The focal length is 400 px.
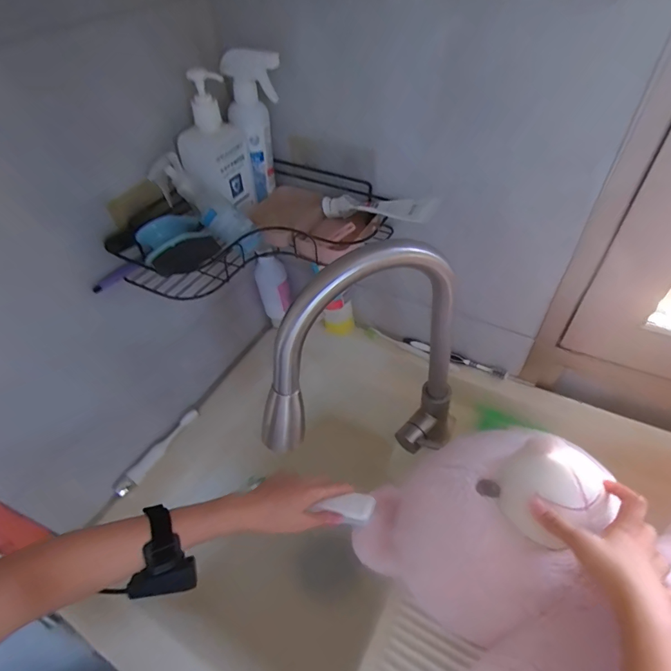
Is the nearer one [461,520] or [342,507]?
[461,520]

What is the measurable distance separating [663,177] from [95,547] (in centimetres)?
69.4

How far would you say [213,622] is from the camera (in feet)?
1.967

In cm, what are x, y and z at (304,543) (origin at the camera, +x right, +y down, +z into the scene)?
(-5.1, 33.8, 64.7)

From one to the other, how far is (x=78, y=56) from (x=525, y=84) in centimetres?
51.5

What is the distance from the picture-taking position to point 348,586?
639 millimetres

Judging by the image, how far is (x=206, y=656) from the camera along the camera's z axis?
1.917 feet

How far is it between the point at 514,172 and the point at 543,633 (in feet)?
1.764

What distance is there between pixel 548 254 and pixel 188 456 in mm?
670

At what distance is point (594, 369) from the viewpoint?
1.976ft

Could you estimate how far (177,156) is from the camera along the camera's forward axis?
513 mm

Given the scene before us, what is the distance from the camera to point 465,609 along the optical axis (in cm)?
39.9

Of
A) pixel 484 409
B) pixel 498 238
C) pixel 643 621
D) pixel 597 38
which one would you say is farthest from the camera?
pixel 484 409

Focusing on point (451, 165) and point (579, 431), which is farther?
point (579, 431)

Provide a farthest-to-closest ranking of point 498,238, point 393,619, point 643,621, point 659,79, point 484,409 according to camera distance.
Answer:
point 484,409
point 498,238
point 393,619
point 659,79
point 643,621

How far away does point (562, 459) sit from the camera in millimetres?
409

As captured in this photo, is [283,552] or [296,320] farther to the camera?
[283,552]

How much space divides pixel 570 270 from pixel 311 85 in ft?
1.369

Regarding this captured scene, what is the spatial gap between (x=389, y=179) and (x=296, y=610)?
673mm

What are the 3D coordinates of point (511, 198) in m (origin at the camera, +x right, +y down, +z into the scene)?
(0.254, -0.198, 0.574)

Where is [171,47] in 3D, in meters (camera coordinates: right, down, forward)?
(-0.185, -0.325, 0.449)

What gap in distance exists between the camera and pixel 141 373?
0.641 metres

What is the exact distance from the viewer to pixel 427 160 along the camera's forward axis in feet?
1.796
